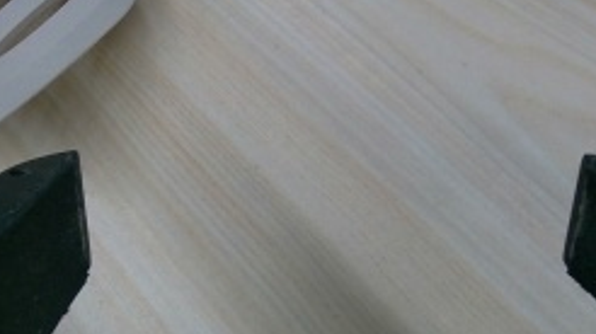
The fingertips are 2.5 in off the table.
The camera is 6.7 in above the table.
